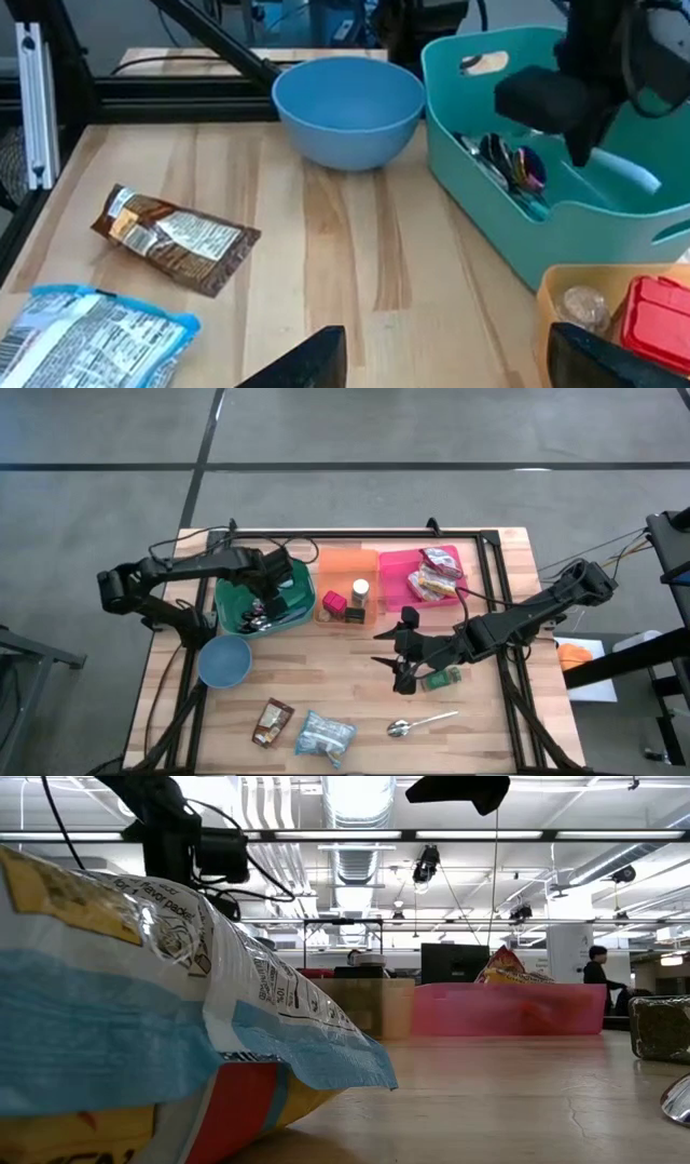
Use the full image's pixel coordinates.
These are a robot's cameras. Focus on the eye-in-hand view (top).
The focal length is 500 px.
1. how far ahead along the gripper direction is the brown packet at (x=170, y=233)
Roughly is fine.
Approx. 303 millimeters
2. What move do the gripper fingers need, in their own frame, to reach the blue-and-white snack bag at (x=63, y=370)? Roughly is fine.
Left: 208 millimeters, then down: 98 millimeters, then forward: 144 millimeters
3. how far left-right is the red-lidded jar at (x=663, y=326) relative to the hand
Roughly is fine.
Right: 142 millimeters
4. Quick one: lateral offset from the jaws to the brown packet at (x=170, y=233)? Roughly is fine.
Left: 214 millimeters
